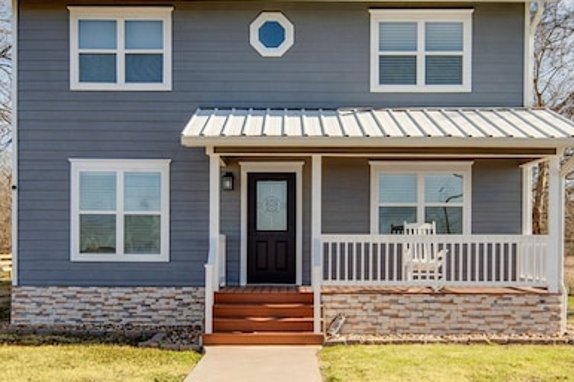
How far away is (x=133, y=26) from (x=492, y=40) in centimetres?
642

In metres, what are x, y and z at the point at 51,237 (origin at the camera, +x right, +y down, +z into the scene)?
(-4.12, 0.81, 11.13)

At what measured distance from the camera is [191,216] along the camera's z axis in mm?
11137

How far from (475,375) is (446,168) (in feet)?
16.6

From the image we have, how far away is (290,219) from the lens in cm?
1158

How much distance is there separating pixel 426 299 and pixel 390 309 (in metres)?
0.58

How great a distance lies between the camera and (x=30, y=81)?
11.3m

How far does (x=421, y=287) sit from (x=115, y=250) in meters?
5.31

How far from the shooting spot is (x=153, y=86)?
37.0 feet

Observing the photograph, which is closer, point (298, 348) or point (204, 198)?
point (298, 348)

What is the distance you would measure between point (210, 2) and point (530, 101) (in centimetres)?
600

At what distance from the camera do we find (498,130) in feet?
32.8

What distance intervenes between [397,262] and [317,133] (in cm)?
315

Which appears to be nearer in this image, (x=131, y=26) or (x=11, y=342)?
(x=11, y=342)

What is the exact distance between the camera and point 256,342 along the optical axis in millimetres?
9298

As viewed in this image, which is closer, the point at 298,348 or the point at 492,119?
the point at 298,348

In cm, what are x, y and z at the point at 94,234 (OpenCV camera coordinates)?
(-338, 76, 1117)

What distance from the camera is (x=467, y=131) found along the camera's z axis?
32.4ft

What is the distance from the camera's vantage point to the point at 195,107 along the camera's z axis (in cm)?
1129

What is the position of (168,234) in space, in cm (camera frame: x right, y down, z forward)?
(-206, 75, 1110)

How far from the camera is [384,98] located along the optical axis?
11.5m
